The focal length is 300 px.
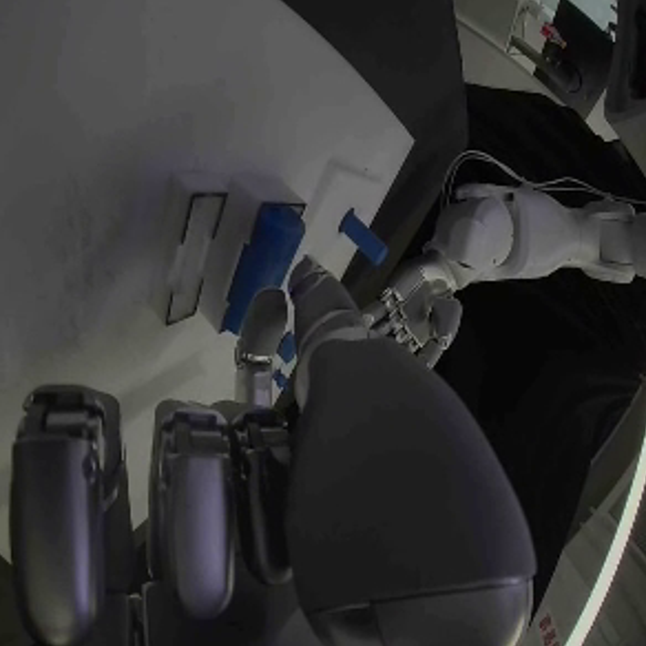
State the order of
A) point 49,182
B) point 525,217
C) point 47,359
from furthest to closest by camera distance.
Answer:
point 525,217 → point 47,359 → point 49,182

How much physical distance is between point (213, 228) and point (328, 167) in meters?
0.101

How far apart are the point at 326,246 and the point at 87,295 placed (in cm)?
19.7

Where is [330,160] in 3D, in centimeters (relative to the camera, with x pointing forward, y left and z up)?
(18.7, -0.6, 8.5)

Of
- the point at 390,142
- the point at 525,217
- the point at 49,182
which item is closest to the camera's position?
the point at 49,182

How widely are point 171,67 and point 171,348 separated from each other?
12.3 centimetres

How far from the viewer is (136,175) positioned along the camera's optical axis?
85mm

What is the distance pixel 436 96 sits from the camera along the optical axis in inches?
11.18

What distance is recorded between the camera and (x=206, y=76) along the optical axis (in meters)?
0.087

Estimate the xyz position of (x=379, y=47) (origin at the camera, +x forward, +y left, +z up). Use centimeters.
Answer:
(15.7, -3.7, 13.6)

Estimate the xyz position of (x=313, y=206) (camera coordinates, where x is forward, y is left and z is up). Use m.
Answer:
(0.200, 0.006, 0.064)

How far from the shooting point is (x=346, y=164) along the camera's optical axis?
8.18 inches

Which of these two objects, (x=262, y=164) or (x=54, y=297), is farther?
(x=262, y=164)

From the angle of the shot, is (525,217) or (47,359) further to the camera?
(525,217)

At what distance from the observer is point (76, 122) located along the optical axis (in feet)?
0.192

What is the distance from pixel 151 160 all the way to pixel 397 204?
0.363m

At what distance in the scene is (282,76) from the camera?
4.49 inches

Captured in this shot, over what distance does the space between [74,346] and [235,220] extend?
0.267 ft

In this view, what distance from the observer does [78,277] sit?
0.084 metres

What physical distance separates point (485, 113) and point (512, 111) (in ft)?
0.447

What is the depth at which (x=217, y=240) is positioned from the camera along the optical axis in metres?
0.123

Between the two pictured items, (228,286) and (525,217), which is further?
(525,217)

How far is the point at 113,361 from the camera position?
0.401 feet
